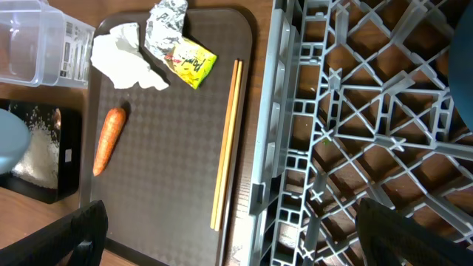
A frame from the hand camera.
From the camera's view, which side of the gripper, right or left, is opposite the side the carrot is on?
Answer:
right
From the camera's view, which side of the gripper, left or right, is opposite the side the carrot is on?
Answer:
right
